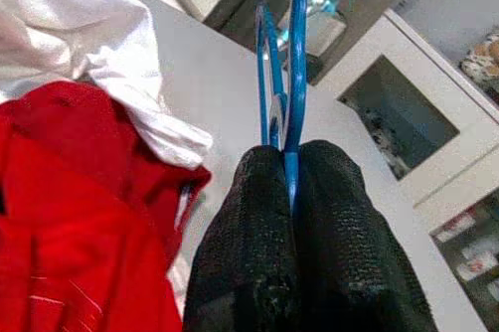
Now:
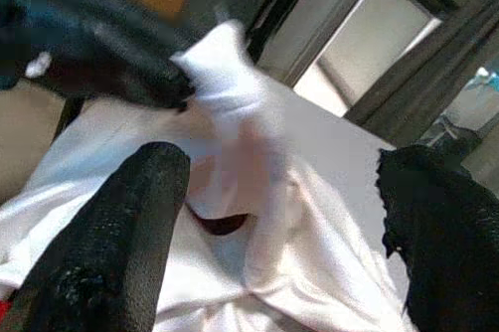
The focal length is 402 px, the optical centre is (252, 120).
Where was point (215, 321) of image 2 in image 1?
out of view
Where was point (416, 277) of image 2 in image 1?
on the gripper
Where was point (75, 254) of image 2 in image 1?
on the gripper
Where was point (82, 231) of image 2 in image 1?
on the gripper
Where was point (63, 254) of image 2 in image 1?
on the gripper
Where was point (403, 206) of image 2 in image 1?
on the gripper
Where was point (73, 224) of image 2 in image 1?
on the gripper
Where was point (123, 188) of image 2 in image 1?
on the gripper
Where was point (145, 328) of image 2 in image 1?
on the gripper
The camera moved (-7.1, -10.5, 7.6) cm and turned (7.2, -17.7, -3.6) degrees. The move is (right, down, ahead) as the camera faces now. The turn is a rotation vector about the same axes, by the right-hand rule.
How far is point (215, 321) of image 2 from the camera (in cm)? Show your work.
Match in image 1: out of view, so can't triangulate
Depth ≈ 21.5 cm
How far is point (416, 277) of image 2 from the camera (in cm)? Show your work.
Match in image 1: it moves with the camera, so can't triangulate
Depth ≈ 8.2 cm
